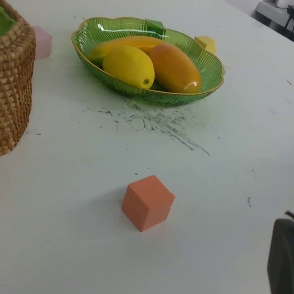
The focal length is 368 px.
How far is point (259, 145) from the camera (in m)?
0.56
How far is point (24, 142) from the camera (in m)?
0.41
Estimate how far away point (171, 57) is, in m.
0.56
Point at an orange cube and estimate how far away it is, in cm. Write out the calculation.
Location: (147, 201)
Opposite edges: (128, 219), (165, 186)
Apparent size = √((165 − 128)² + (219 − 186)²) = 50 px
Physical size ≈ 4.8 cm
Distance = focal length × physical size ÷ apparent size = 368 × 4.8 ÷ 50 = 35.3 cm
